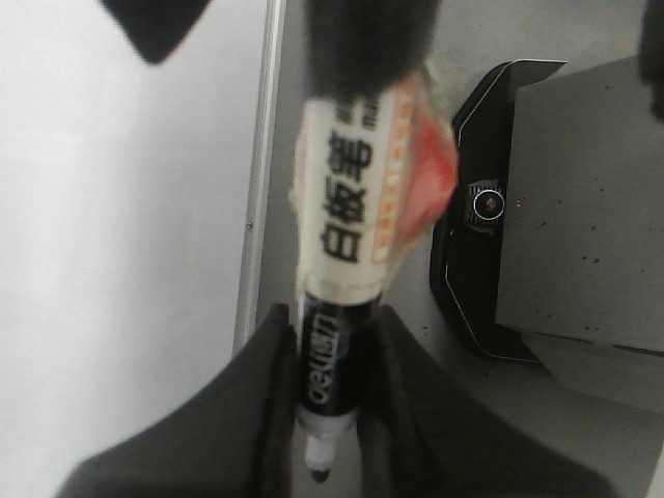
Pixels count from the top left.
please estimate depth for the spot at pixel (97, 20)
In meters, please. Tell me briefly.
The camera is 0.26 m from the spot at pixel (97, 20).
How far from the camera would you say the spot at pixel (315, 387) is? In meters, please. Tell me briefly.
The camera is 0.10 m from the spot at pixel (315, 387).
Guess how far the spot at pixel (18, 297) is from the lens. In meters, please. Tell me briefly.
About 0.24 m from the camera.
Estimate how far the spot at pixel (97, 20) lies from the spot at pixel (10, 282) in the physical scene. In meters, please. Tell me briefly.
I get 0.14 m.
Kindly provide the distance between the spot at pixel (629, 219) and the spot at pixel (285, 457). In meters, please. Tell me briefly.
Just about 0.57 m.
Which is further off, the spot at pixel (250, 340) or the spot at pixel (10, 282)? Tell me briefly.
The spot at pixel (10, 282) is more distant.
